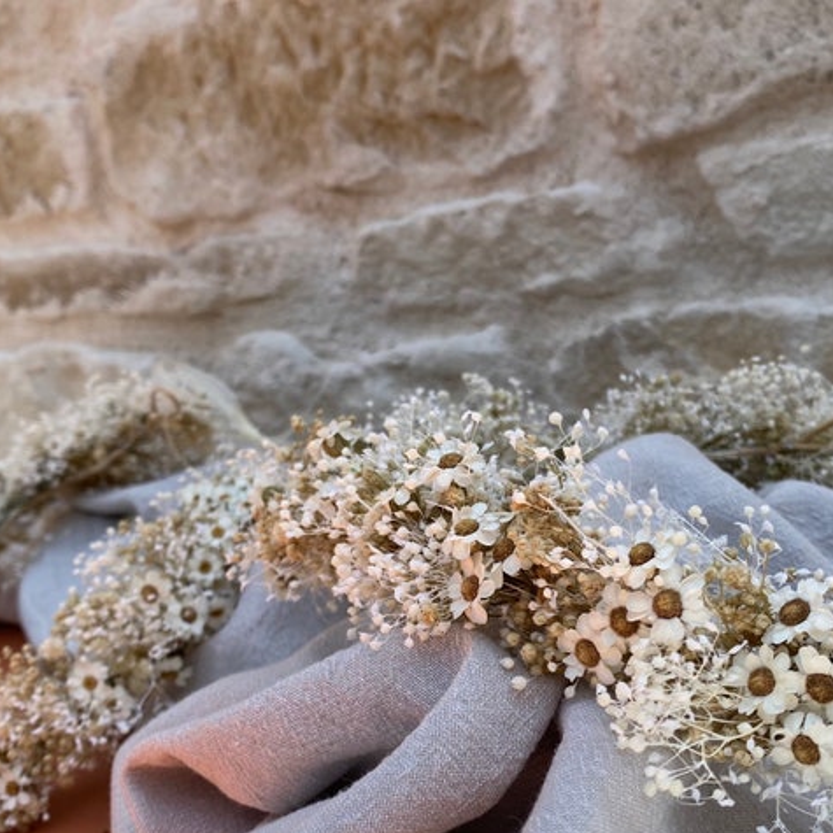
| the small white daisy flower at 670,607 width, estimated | 0.015 m |
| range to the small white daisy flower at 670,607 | 0.336 m |
